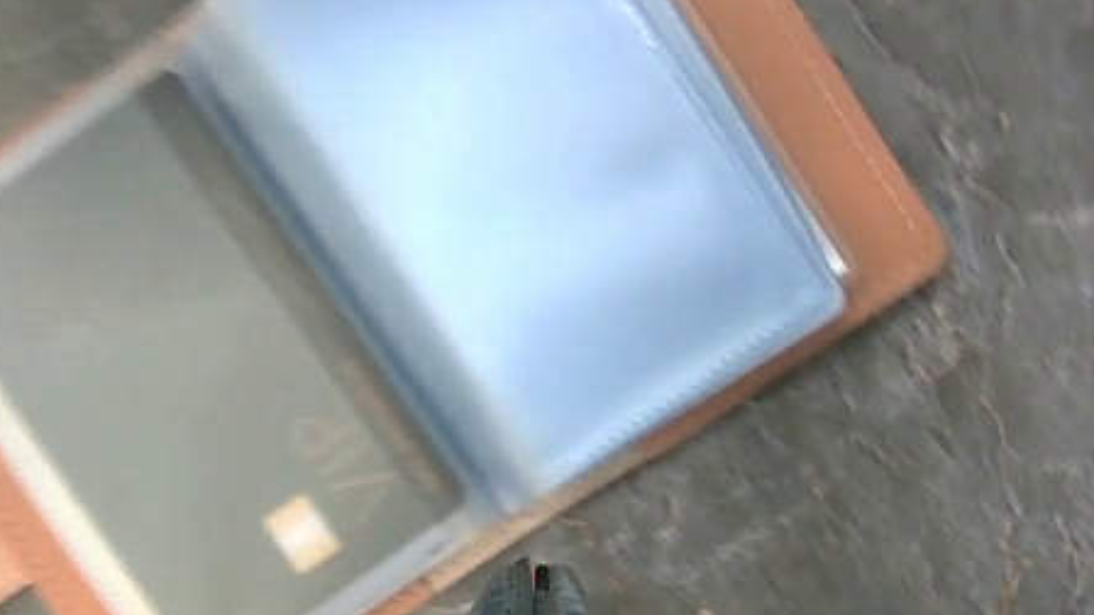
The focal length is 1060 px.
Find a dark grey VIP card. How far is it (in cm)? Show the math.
Location: (242, 477)
Edge pixels: (25, 167), (324, 604)
Size in the image = √((324 - 25)² + (604 - 167)²) = 529 px
Real size ≈ 8.6 cm
Depth = focal length · real size / size in the image = 1060 · 8.6 / 529 = 17.2 cm
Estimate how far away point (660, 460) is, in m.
0.181
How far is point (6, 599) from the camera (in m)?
0.189
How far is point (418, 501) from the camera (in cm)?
17.2
